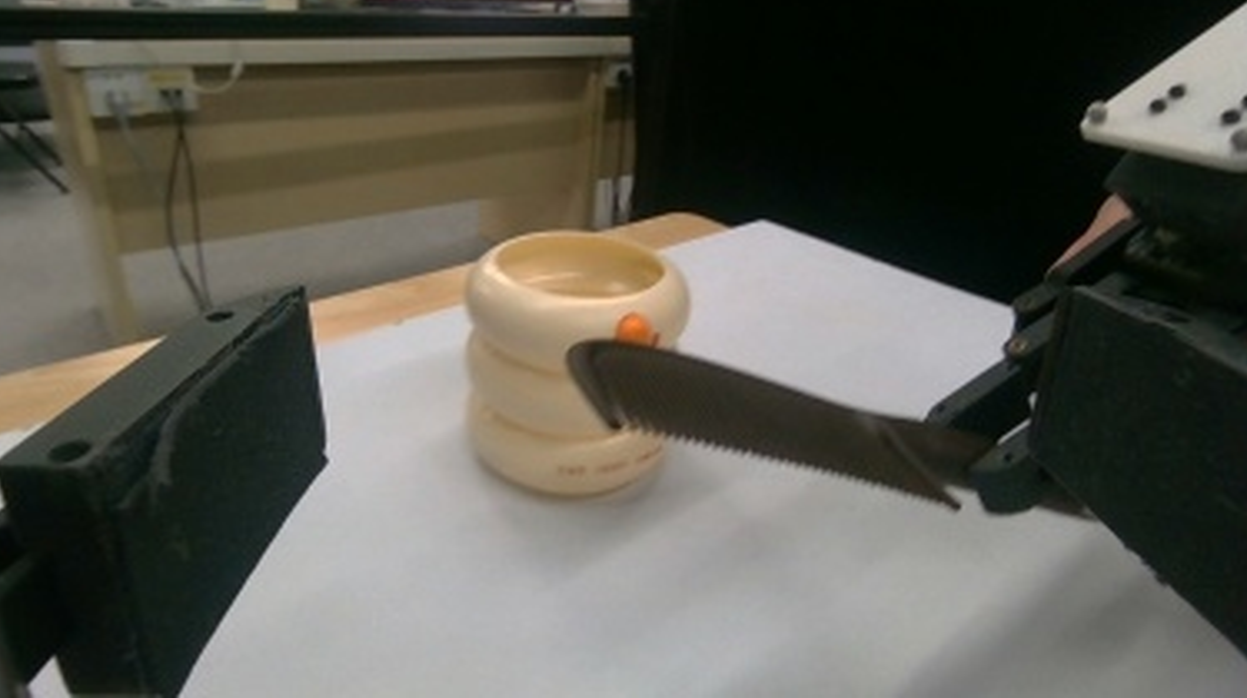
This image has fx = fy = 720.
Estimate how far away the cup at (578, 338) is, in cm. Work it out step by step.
Real span ≈ 12.8 cm
Edge pixels: (578, 231), (578, 493)
Span in pixels = 493 - 231 = 262 px
Distance from the camera = focal length × real span / span in pixels = 720 × 12.8 / 262 = 35.2 cm
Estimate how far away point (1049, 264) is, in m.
1.152
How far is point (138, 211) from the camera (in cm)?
138.5
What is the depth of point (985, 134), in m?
1.177
